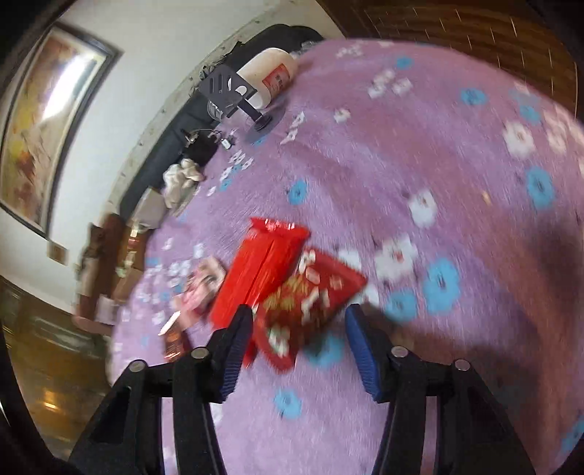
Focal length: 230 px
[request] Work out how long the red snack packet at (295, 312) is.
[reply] 73 millimetres
